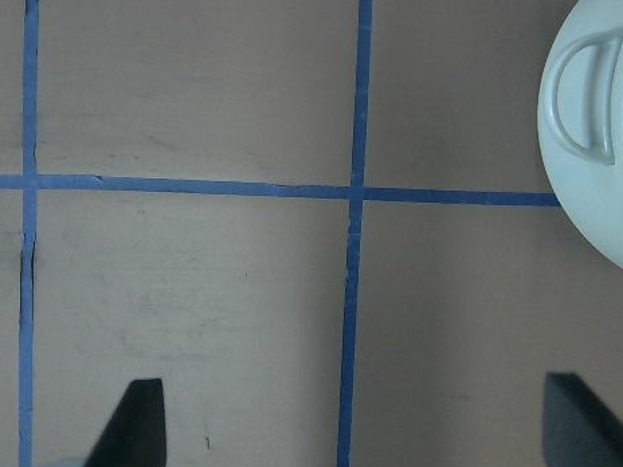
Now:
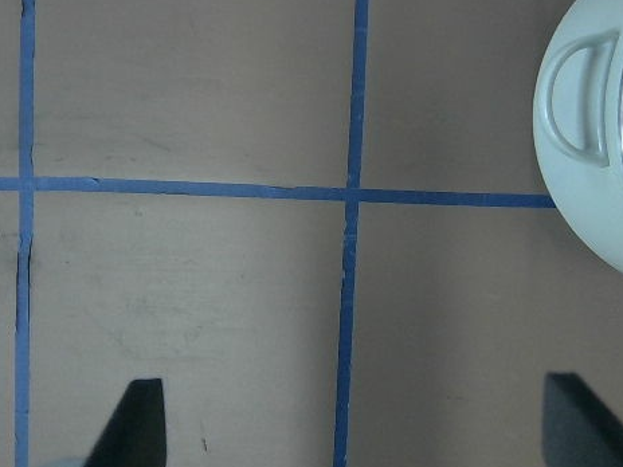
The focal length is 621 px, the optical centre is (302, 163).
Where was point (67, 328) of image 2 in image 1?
[71, 326]
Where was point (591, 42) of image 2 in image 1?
[596, 39]
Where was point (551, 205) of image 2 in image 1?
[555, 204]
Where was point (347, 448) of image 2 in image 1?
[350, 447]
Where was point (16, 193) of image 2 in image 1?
[20, 192]
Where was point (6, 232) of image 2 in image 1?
[9, 230]
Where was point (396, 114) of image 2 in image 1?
[400, 112]
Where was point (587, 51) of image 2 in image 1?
[592, 49]
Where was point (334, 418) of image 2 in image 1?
[338, 416]
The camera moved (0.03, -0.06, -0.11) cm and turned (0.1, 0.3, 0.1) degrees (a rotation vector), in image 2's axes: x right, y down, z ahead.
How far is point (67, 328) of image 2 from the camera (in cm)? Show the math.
Same point in image 1: (71, 326)
Lens distortion: small
Corrected for the turn = (71, 326) rotated by (-0.1, -0.3, -0.1) degrees = (67, 328)
Shift in x = 67 - 67 = 0 px, too small to triangulate
Estimated depth ≈ 46.2 cm
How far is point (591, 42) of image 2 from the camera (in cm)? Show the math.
Same point in image 1: (596, 39)
Lens distortion: small
Corrected for the turn = (596, 39) rotated by (-0.1, -0.3, -0.1) degrees = (592, 40)
Shift in y = 40 - 42 = -2 px, too small to triangulate
Estimated depth ≈ 34.2 cm
